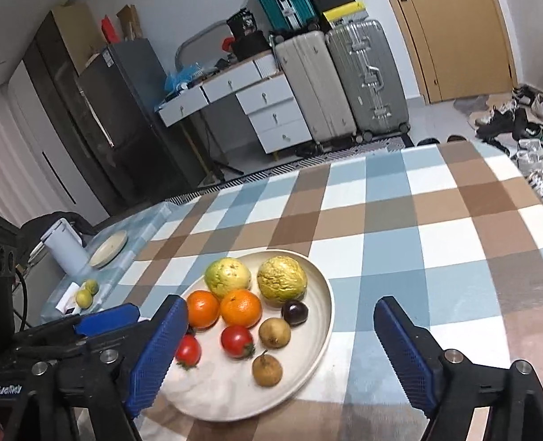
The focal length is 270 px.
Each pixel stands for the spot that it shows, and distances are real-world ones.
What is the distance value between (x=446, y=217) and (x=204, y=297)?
0.932 ft

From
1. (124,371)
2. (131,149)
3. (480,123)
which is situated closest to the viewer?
(124,371)

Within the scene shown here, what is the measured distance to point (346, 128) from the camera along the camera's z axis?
5.354ft

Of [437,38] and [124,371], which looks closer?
[124,371]

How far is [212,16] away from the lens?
171.1 centimetres

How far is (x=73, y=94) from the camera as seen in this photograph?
6.157ft

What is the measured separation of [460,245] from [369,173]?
21.2 centimetres

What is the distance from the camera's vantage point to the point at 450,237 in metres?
0.241

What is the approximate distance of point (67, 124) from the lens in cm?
209.0

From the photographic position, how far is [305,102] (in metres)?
1.587

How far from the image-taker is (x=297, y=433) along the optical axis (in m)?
0.158

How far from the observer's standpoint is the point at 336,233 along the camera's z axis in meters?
0.331

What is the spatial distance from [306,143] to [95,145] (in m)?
2.012

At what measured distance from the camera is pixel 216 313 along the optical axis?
28.0 centimetres

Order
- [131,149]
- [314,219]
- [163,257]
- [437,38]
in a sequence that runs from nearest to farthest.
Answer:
[314,219] < [163,257] < [437,38] < [131,149]

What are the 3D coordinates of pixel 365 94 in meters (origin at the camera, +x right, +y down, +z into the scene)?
(0.556, -0.760, 1.444)

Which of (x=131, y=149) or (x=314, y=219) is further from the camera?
(x=131, y=149)

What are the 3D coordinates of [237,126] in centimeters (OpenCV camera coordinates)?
(-28.7, -79.5, 220.6)

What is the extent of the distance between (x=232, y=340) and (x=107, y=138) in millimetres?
2472

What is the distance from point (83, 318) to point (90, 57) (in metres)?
2.728

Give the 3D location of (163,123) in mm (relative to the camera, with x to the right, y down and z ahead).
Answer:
(-859, -775, 1950)

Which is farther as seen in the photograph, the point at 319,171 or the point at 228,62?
the point at 228,62

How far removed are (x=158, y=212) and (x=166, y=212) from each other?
0.037m
